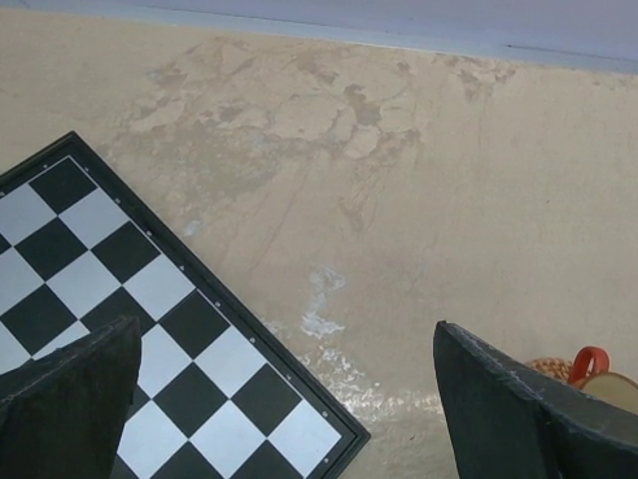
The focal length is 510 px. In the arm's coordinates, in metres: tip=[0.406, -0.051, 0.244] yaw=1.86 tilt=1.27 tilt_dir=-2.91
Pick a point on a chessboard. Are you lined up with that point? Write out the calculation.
Chessboard: at (235, 443)
Where the gripper would land if lowered straight down: (247, 412)
Offset right in the image ≈ -0.007 m
Offset up in the image ≈ -0.020 m
Image right, in the arm's axes = (cos(yaw), sin(yaw)) = (cos(1.86), sin(1.86)) = (-0.285, 0.958)
Image up, in the arm's axes = (-sin(yaw), cos(yaw)) = (-0.958, -0.285)
Move = offset right * image right + offset up * image up = -0.007 * (-0.285, 0.958) + (-0.020) * (-0.958, -0.285) = (0.021, -0.001) m
New position = tip + move = (0.406, -0.051) + (0.021, -0.001) = (0.427, -0.052) m
Distance to move = sqrt(0.021^2 + (-0.001)^2) = 0.021 m
Lined up (within 0.02 m)? 0.021 >= 0.02, so no
